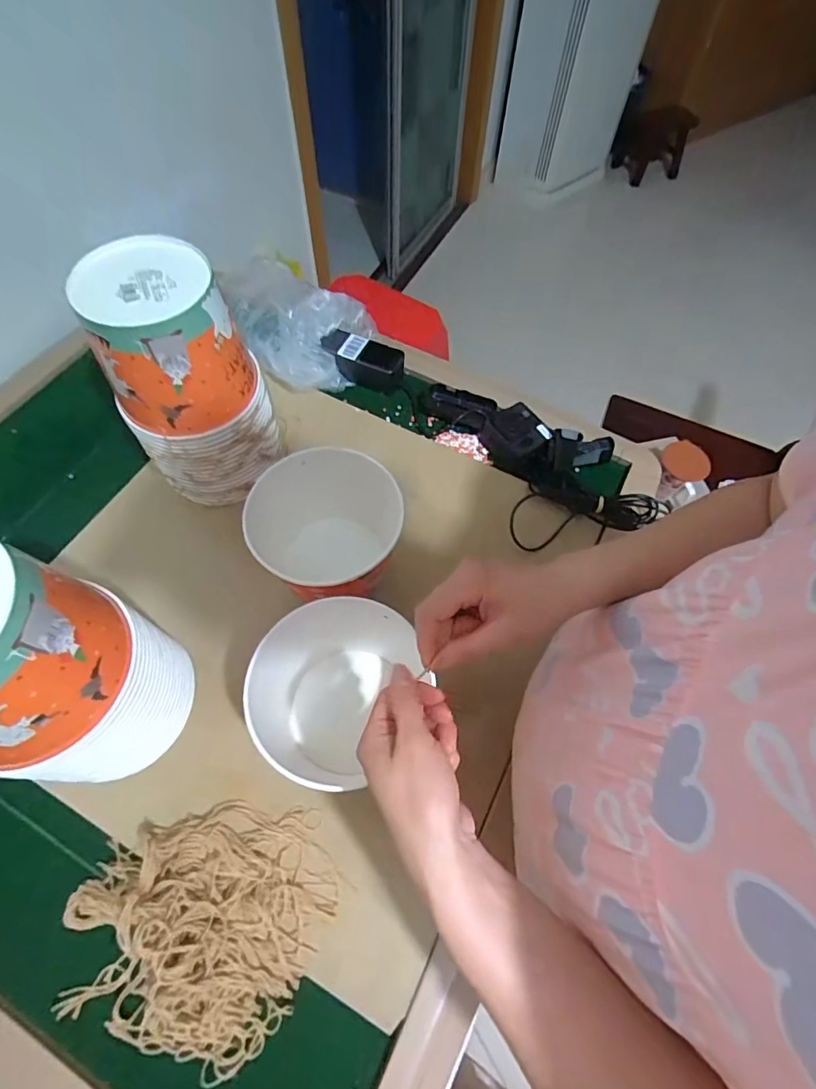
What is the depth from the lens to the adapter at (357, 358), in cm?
76.6
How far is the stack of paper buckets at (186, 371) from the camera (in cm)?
57.5
